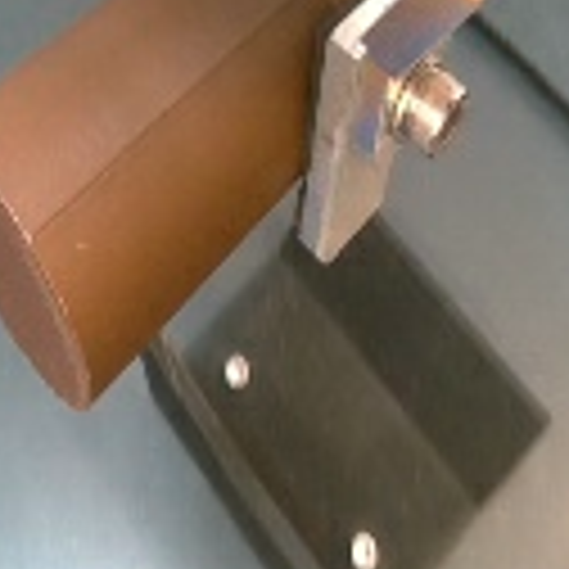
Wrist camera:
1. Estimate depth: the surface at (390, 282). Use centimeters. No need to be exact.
30
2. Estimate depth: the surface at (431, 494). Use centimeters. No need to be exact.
30
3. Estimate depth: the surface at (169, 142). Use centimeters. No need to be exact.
11
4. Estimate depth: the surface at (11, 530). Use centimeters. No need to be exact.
29
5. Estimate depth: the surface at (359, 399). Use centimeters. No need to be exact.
31
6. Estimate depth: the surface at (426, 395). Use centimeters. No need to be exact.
30
